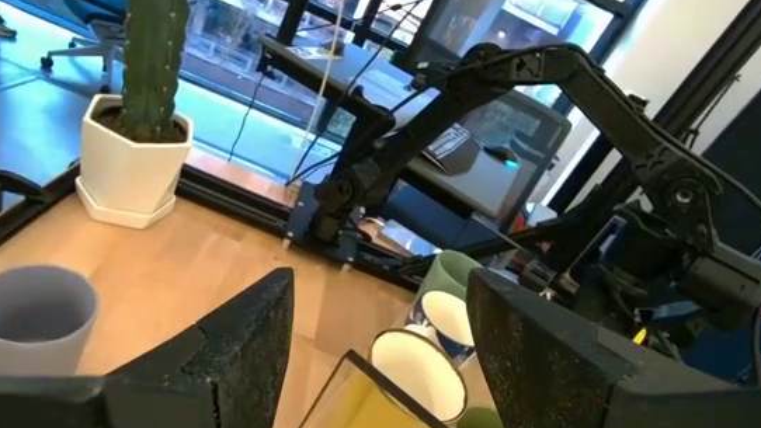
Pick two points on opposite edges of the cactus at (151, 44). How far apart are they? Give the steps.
Physical size ≈ 6.5 cm
Edges: (126, 44), (183, 46)
Size in pixels = sqrt((183 - 126)^2 + (46 - 44)^2) = 57 px
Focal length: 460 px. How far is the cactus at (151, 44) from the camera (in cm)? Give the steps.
Depth = focal length * physical size / size in pixels = 460 * 6.5 / 57 = 52.5 cm
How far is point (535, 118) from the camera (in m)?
2.191
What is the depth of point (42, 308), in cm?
40.1
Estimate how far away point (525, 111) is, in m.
2.192
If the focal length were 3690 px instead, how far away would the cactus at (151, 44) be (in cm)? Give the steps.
Depth = focal length * physical size / size in pixels = 3690 * 6.5 / 57 = 420.8 cm
